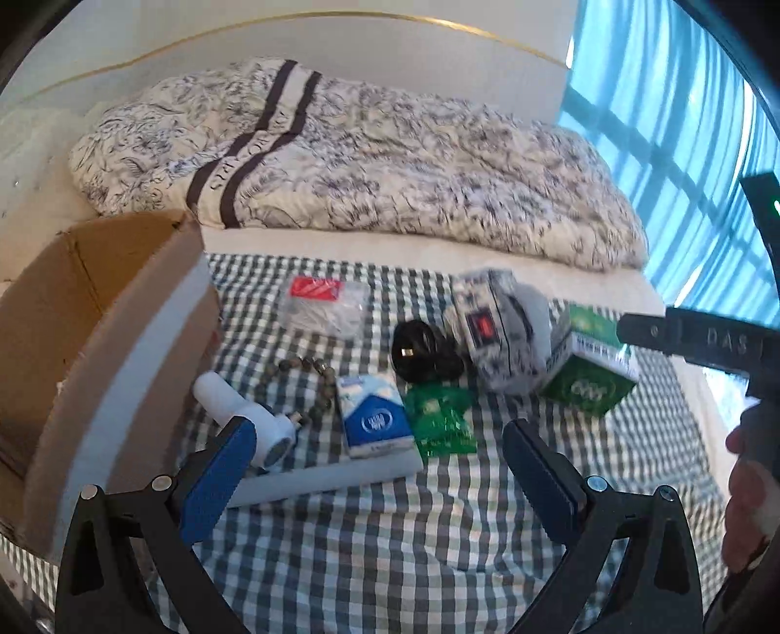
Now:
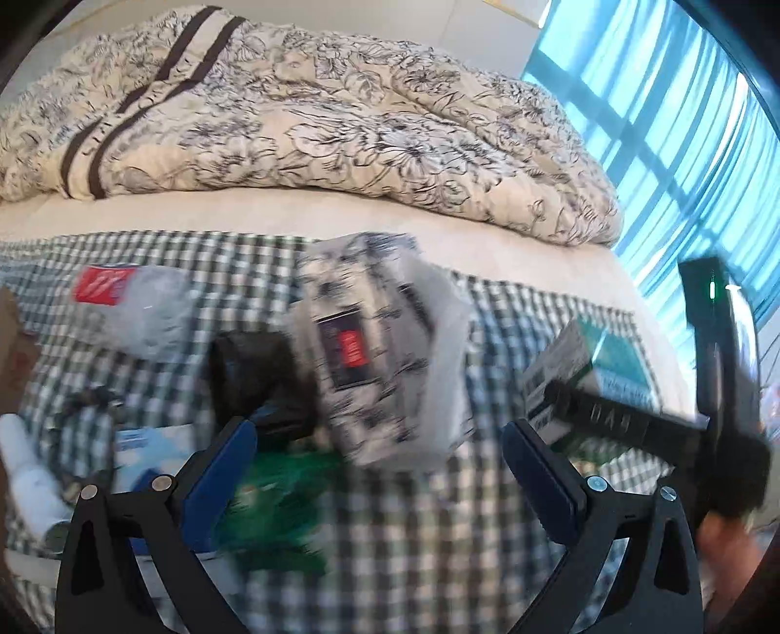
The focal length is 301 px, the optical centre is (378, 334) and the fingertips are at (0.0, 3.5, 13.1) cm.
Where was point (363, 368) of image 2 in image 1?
[492, 338]
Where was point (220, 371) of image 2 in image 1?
[412, 341]
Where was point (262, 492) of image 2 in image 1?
[440, 402]
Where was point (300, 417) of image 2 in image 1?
[457, 365]
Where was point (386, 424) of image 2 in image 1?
[503, 368]
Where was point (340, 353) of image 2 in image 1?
[478, 330]
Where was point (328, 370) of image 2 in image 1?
[473, 339]
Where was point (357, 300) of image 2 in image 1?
[486, 303]
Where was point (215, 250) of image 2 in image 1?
[370, 276]
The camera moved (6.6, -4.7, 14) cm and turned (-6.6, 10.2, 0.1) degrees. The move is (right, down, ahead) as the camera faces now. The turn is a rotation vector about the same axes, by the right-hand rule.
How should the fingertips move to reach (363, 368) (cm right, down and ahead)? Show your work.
In image 1: (492, 338)
Lens distortion: too large to triangulate
Depth by eye ≈ 14.8 cm
Right of the camera = (x - centre x) · depth / focal length = (363 - 378) · 14.8 / 301 = -0.7 cm
Down from the camera = (y - centre y) · depth / focal length = (368 - 334) · 14.8 / 301 = 1.7 cm
Offset = (right, down, depth) - fingertips = (-0.7, 1.7, 14.8) - (0.0, 3.5, 13.1) = (-0.7, -1.8, 1.7) cm
Between the fingers? no
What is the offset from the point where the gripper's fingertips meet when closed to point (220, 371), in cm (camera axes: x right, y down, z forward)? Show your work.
In image 1: (412, 341)
Lens distortion: too large to triangulate
Depth by eye ≈ 14.2 cm
Right of the camera ≈ -8.3 cm
Down from the camera ≈ 2.0 cm
Offset = (right, down, depth) - fingertips = (-8.3, 2.0, 14.2) - (0.0, 3.5, 13.1) = (-8.3, -1.5, 1.1) cm
Between the fingers? no
